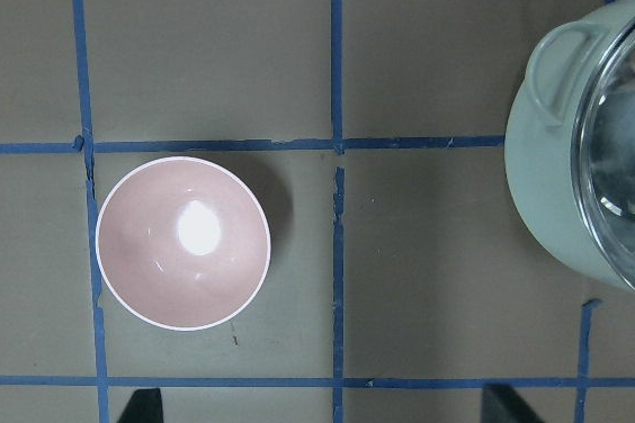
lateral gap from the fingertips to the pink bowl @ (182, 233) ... left by 10 cm
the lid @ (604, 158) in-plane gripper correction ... right by 26 cm, then up by 7 cm
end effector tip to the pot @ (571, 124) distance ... 29 cm
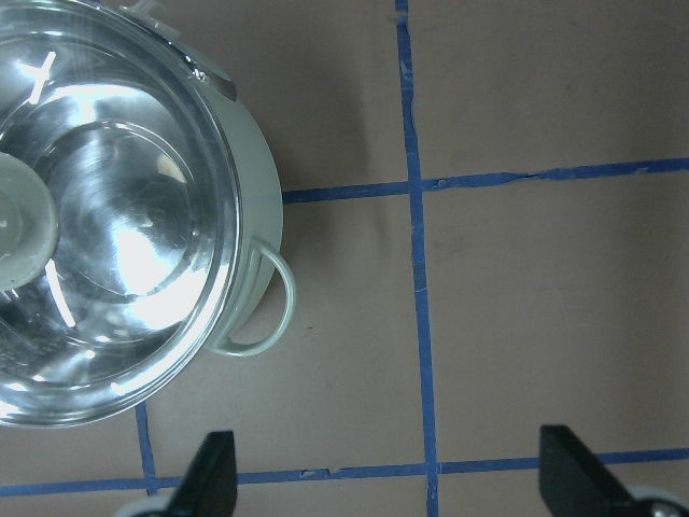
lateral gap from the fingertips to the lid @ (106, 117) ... left by 18 cm
